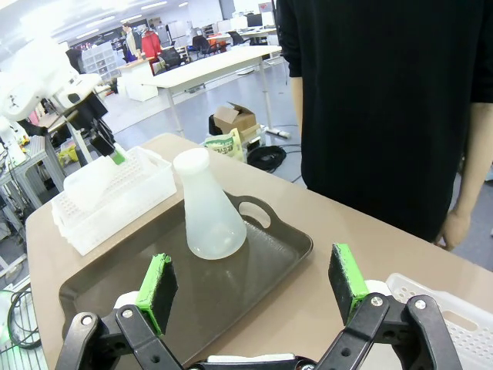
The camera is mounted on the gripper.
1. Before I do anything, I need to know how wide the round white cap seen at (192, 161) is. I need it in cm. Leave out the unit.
4.9
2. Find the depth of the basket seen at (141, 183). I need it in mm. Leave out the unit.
552
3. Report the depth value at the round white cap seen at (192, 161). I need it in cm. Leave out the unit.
36.5
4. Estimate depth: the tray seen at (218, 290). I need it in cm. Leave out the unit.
39.7
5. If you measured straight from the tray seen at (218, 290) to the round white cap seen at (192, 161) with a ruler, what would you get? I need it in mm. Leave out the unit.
192
